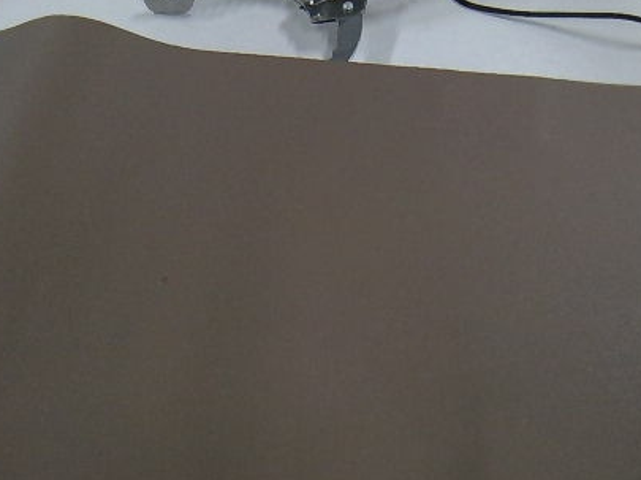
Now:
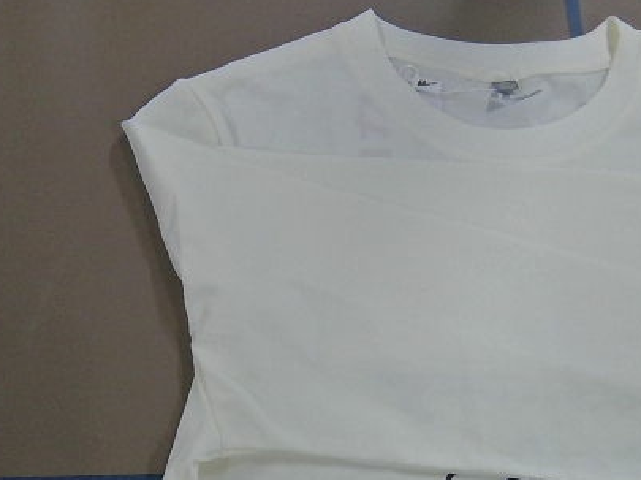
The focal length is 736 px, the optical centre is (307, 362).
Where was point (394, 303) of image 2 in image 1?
out of view
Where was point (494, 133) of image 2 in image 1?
out of view
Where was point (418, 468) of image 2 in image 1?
out of view
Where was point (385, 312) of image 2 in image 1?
out of view
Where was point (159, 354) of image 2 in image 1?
out of view
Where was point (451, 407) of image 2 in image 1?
out of view
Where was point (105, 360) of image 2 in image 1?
out of view
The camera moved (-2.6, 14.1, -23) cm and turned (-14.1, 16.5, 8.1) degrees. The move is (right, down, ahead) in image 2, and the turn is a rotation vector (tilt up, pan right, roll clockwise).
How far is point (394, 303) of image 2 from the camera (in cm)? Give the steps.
Match in image 1: out of view, so can't triangulate
Estimated depth ≈ 40.8 cm
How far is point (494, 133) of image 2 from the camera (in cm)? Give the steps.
Match in image 1: out of view, so can't triangulate
Estimated depth ≈ 45.2 cm
